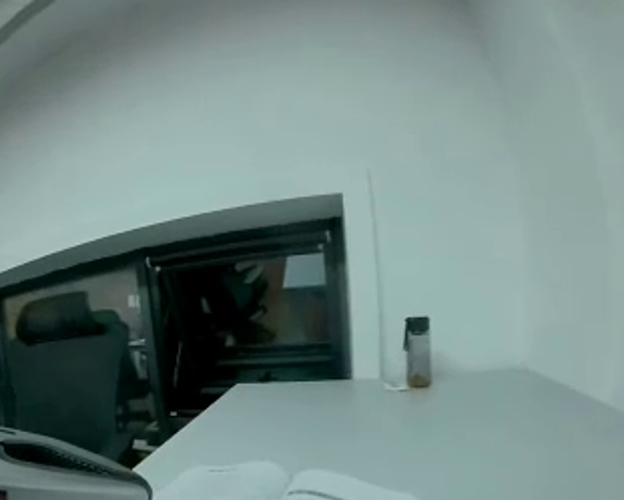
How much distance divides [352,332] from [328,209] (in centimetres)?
48.7

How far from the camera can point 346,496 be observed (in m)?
0.282

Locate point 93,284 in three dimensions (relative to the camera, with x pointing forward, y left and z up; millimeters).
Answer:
(1437, 1197, -115)

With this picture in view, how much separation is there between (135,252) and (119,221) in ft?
0.977

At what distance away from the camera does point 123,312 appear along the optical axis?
4.565 feet

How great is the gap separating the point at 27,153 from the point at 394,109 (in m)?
1.729

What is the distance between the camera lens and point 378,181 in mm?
1054

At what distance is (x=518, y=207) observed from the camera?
39.07 inches

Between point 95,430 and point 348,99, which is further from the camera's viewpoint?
point 348,99

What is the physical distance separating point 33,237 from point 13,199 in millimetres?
322

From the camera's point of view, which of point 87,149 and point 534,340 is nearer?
point 534,340

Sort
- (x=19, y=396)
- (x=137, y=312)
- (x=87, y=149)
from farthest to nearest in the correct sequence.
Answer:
1. (x=137, y=312)
2. (x=87, y=149)
3. (x=19, y=396)

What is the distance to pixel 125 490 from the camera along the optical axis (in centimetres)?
9.5

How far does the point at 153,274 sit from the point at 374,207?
3.341 ft

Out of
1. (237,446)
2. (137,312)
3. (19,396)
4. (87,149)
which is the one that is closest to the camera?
(237,446)

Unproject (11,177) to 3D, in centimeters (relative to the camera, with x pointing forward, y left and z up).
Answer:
(124.9, 155.8, 53.6)

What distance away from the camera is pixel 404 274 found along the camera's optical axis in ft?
3.231

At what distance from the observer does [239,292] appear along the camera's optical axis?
1630 mm

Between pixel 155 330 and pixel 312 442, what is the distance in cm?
112.0

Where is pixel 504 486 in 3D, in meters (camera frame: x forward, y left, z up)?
(0.285, -0.268, -0.277)

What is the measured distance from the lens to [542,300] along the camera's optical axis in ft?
2.793

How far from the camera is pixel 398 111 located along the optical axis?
1.100m

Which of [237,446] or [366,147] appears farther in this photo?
[366,147]
